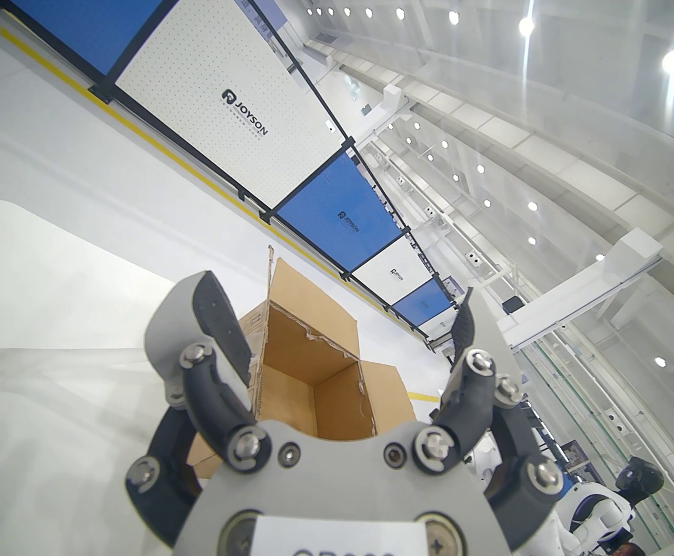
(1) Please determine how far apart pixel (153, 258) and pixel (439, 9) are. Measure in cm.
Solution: 1072.1
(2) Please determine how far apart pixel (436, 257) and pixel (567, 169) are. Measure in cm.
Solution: 449.0
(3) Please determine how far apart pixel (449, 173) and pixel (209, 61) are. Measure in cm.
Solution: 1016.3
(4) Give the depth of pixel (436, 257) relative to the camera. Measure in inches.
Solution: 353.3
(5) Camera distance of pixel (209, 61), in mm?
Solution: 1628
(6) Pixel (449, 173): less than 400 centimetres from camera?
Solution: No.
